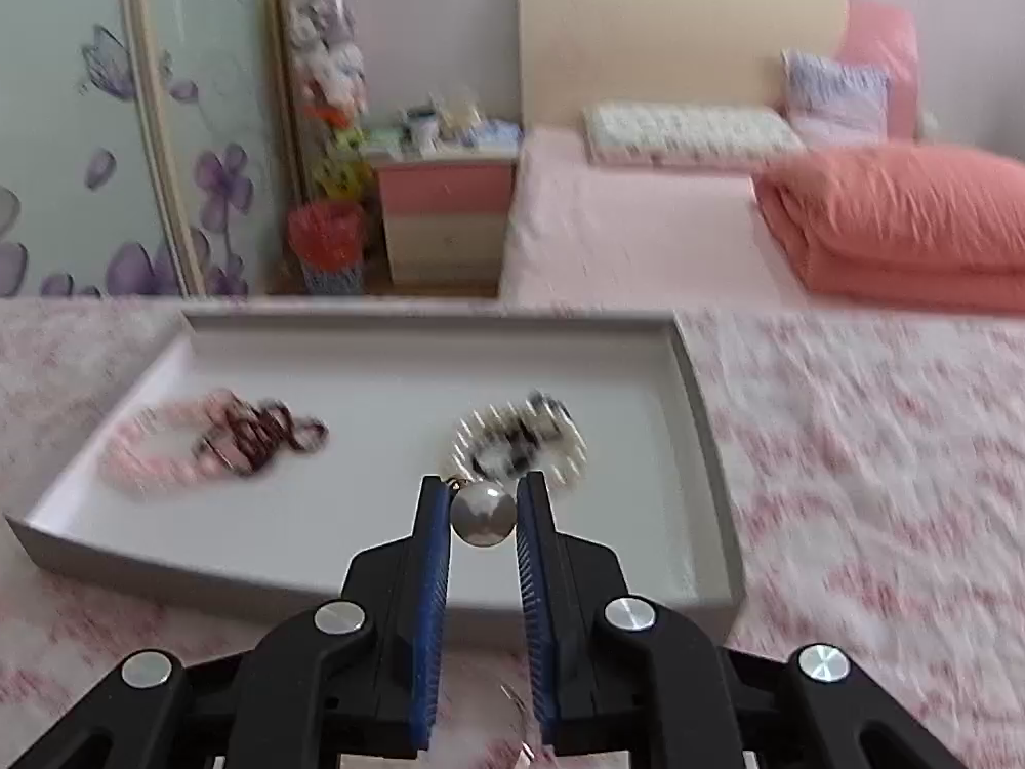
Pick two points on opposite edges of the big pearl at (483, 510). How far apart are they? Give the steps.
True size ≈ 1.3 cm
Opposite edges: (483, 481), (483, 547)
Apparent size = 547 − 481 = 66 px
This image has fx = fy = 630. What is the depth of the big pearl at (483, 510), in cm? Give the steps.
Depth = focal length × true size / apparent size = 630 × 1.3 / 66 = 12.4 cm
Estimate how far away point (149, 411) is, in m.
0.344
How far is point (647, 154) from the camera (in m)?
1.704
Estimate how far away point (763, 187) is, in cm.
142.6
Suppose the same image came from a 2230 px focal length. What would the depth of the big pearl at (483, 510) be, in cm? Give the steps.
Depth = focal length × true size / apparent size = 2230 × 1.3 / 66 = 43.9 cm
